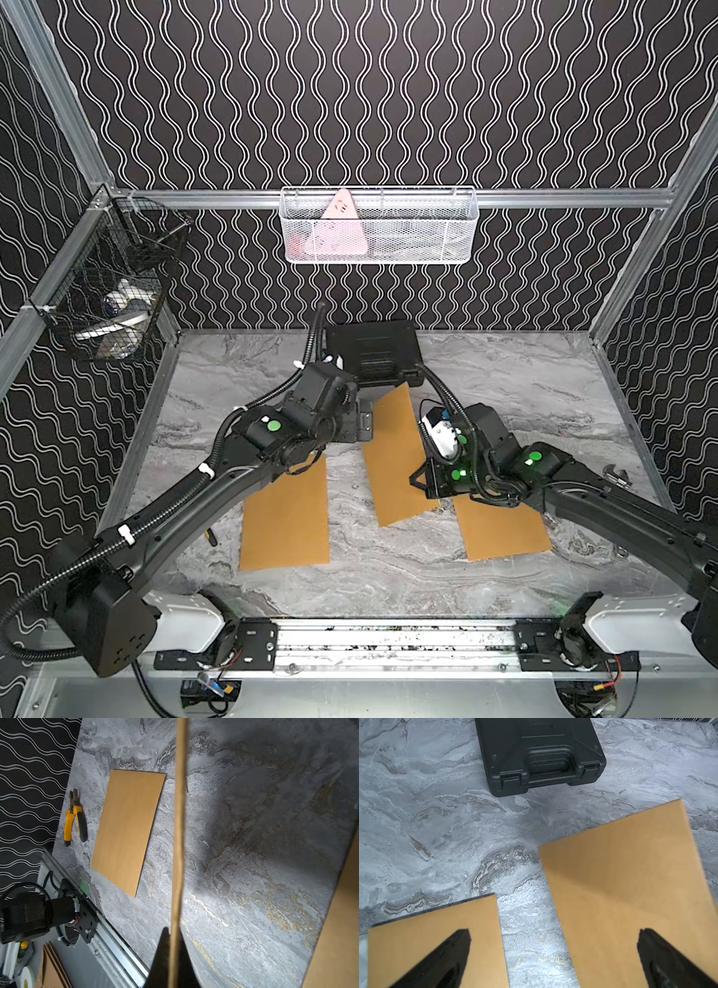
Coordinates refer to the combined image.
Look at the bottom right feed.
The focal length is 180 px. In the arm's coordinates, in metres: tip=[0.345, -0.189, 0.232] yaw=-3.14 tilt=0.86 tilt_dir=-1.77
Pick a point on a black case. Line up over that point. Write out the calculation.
Black case: at (537, 744)
Going straight down, the gripper lands at: (525, 921)
Gap right in the image ≈ -0.003 m
Gap up in the image ≈ 0.280 m
Image right, in the arm's axes = (cos(yaw), sin(yaw)) = (cos(-3.14), sin(-3.14)) = (-1.000, -0.002)
Image up, in the arm's axes = (-sin(yaw), cos(yaw)) = (0.002, -1.000)
Move = gap right × image right + gap up × image up = -0.003 × (-1.000, -0.002) + 0.280 × (0.002, -1.000) = (0.004, -0.280) m
Goal = tip + move = (0.345, -0.189) + (0.004, -0.280) = (0.349, -0.469) m
Distance to move = √(0.004² + (-0.280)²) = 0.280 m
Lined up already (within 0.02 m)? 0.280 ≥ 0.02, so no
